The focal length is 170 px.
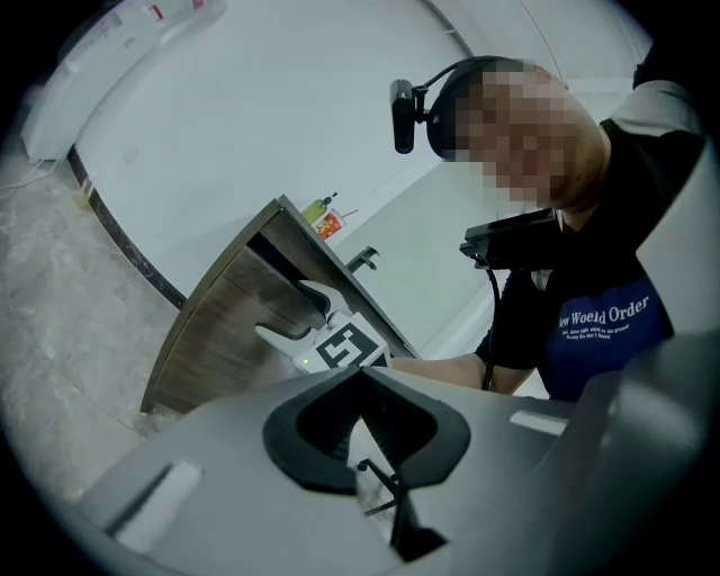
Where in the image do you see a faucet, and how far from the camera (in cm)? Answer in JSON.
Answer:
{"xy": [363, 260], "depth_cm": 74.6}

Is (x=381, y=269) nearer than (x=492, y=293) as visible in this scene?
Yes

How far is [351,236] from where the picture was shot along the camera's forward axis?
1.021 meters

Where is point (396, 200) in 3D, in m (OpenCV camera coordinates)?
(0.246, -0.563, 1.035)

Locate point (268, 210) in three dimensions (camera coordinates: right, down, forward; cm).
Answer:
(-13.1, -10.9, 21.7)

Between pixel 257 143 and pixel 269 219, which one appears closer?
pixel 269 219

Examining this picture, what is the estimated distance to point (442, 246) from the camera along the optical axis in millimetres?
1350

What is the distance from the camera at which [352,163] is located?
2.323 feet

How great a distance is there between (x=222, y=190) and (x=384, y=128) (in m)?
0.826

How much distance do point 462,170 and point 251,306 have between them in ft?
5.589

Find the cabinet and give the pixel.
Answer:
[219,320]

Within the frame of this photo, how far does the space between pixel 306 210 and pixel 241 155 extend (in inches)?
15.85

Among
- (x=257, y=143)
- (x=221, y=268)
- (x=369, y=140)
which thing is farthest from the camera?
(x=369, y=140)

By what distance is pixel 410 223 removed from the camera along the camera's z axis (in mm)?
1137

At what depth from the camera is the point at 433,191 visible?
1112mm

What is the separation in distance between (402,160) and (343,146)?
0.331 m

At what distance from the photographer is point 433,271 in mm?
1414

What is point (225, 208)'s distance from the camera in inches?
22.88

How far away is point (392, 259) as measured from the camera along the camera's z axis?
3.921ft
